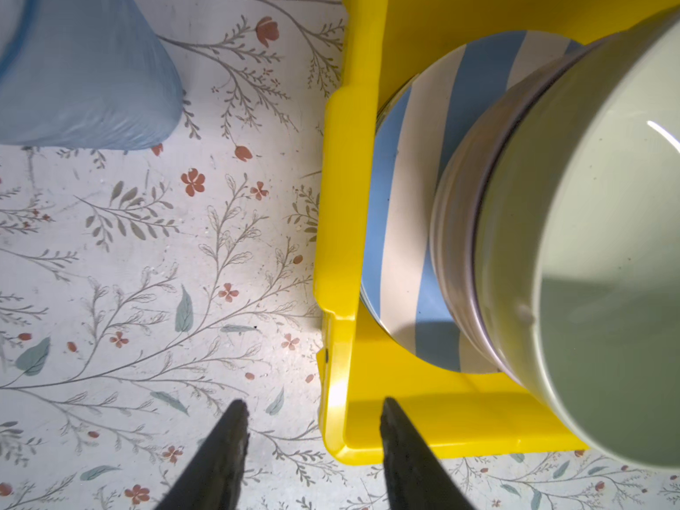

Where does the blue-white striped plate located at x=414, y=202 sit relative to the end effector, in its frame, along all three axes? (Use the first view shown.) About 66 mm to the right, 28 mm up and 114 mm forward.
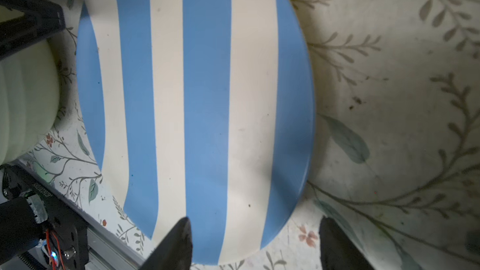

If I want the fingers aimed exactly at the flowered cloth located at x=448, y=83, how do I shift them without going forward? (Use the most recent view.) Move 73 mm to the right and 57 mm up to align with the flowered cloth located at x=448, y=83.
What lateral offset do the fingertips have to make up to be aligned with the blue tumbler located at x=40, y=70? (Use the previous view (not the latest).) My estimate is 66 mm to the left.
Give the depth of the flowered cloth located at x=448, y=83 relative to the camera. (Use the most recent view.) That's 83 mm.
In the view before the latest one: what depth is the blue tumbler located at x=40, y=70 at Roughly 73 mm.
